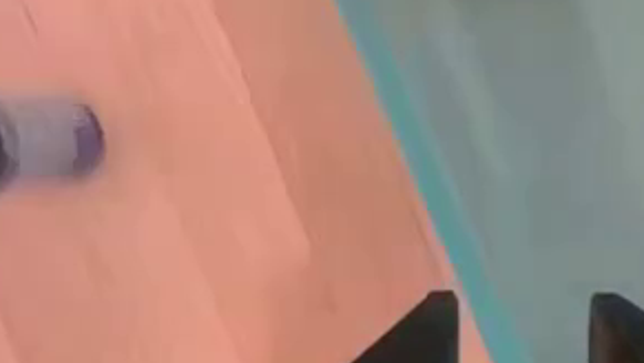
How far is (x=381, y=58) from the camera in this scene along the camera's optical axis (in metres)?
0.301

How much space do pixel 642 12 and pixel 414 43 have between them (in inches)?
3.70

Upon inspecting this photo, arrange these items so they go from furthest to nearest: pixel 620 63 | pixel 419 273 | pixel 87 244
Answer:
pixel 87 244 > pixel 419 273 > pixel 620 63

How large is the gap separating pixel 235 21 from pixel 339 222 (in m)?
0.093

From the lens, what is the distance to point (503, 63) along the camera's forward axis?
29.1 cm

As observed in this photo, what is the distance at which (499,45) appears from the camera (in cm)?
29.1

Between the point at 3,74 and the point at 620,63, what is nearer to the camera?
the point at 620,63

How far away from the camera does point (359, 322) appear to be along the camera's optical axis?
313 mm

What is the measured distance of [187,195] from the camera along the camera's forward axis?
1.057 feet

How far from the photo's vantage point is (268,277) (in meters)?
0.319

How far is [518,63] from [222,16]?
0.404ft

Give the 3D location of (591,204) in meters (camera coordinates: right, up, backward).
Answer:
(0.113, -0.009, -0.288)

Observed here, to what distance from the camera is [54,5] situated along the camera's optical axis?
32.6cm

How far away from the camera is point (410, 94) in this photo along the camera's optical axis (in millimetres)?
300

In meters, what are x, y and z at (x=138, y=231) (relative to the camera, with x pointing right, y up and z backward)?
(-0.076, -0.022, -0.328)

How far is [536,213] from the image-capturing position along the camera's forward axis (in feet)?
0.963

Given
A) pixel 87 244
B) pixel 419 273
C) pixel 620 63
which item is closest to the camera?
pixel 620 63

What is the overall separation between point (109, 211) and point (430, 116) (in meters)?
0.143

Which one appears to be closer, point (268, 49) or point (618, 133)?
point (618, 133)

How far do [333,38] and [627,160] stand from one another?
0.433ft

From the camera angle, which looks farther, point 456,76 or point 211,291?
point 211,291

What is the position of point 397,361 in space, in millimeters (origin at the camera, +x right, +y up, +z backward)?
(9, -20, -80)

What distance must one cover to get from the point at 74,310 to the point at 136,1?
0.444 ft
